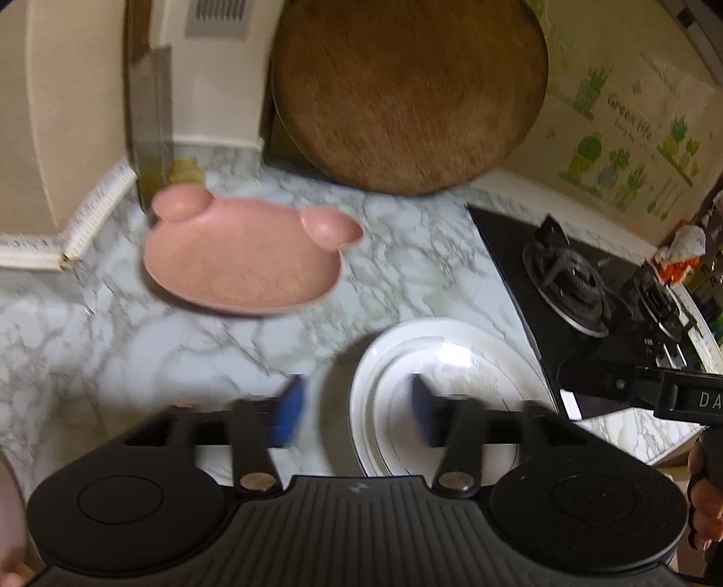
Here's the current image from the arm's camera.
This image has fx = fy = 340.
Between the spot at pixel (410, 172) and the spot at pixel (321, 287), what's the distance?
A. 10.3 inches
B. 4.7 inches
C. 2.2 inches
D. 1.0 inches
A. 10.3 inches
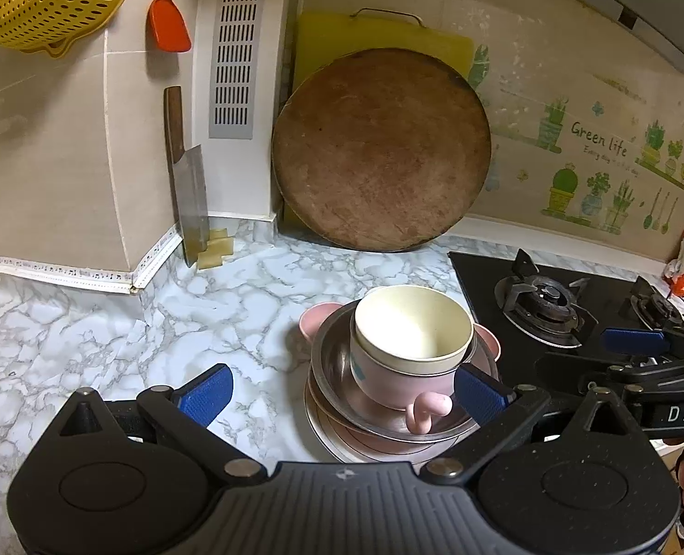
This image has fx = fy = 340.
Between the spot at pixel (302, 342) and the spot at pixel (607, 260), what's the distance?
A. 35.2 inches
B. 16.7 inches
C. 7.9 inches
A. 35.2 inches
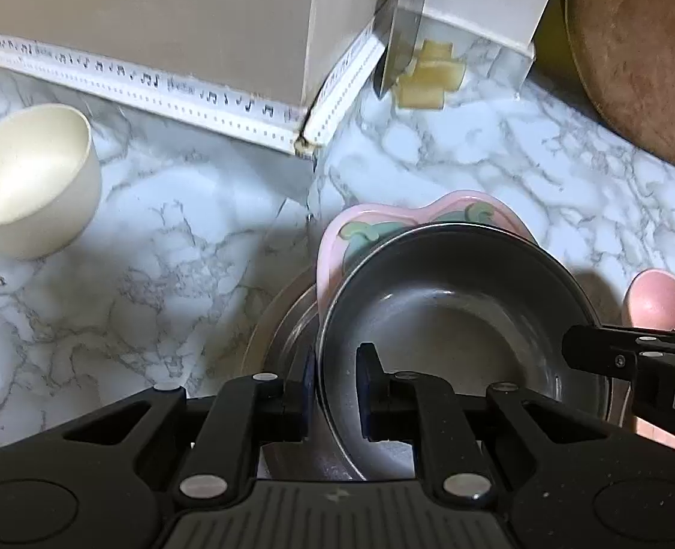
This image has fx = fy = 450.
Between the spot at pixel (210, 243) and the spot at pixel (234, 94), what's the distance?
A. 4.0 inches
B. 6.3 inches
A. 4.0 inches
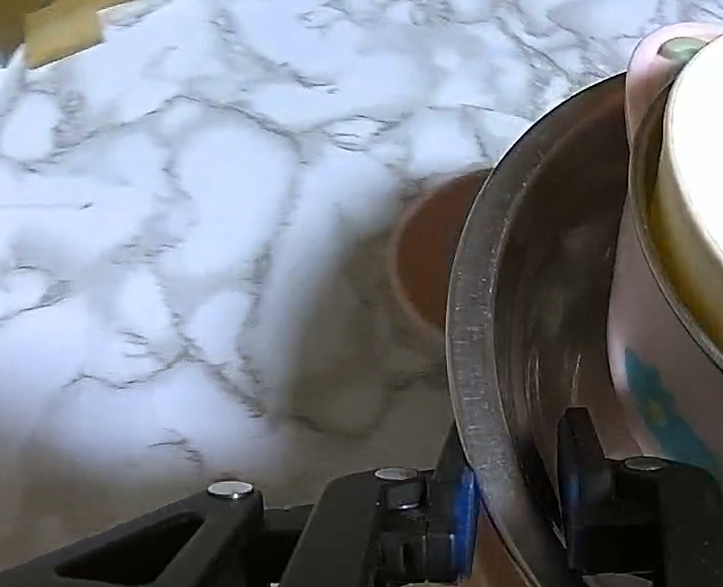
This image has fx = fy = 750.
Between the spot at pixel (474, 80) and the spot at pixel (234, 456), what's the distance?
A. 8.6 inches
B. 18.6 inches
A. 8.6 inches
